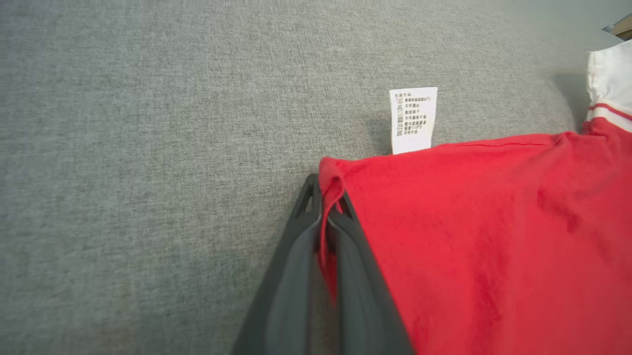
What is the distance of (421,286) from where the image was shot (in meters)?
0.10

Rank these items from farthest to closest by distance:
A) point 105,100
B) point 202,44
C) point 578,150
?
point 578,150 → point 202,44 → point 105,100

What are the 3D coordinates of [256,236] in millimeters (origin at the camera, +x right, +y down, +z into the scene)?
(-24, 27, 99)

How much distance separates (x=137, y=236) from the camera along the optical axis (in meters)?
0.09

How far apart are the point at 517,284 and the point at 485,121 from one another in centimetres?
10.1

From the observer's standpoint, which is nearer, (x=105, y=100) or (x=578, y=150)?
(x=105, y=100)

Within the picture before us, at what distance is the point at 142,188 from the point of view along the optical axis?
9.4 cm

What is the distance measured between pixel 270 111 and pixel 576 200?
0.652ft

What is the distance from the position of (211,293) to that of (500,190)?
0.505ft

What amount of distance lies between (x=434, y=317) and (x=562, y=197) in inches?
4.86

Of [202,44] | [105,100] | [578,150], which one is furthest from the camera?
[578,150]

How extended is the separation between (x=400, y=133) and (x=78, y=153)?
0.468ft

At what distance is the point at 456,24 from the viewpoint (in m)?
0.20

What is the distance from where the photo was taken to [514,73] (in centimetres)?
19.2

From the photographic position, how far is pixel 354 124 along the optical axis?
13.1 centimetres

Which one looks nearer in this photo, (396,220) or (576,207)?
(396,220)

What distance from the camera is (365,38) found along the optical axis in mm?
161

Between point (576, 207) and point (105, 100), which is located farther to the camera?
point (576, 207)

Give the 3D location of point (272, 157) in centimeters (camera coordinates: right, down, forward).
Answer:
(-1.9, -0.6, 11.3)

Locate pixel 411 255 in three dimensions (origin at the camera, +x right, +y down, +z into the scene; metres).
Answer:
(0.043, 0.038, 0.109)

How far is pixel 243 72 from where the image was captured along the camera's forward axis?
12.6 centimetres

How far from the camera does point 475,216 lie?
4.90 inches

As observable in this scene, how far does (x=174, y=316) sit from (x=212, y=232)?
0.101 ft
